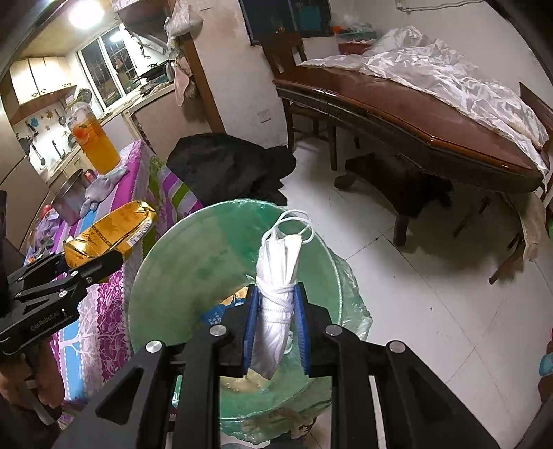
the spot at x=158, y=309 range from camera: 24 centimeters
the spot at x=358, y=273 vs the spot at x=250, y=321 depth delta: 84 centimeters
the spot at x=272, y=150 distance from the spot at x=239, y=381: 156 centimeters
